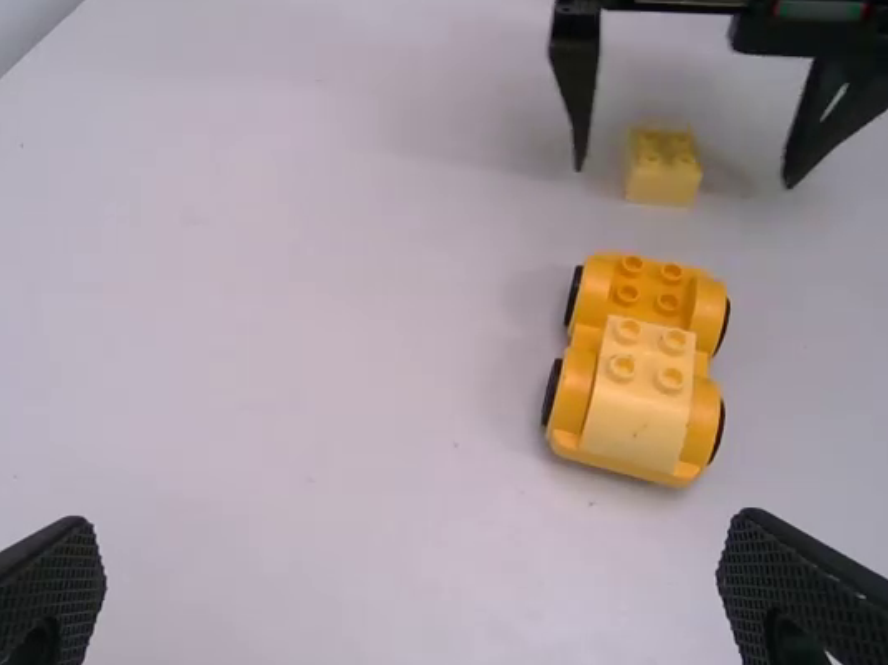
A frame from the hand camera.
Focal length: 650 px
How wide does the loose block at column 661, row 169 measure? Use millimeters. Answer: 34
what is distance of the top block at column 639, row 410 to the camera
Use millimeters. Answer: 216
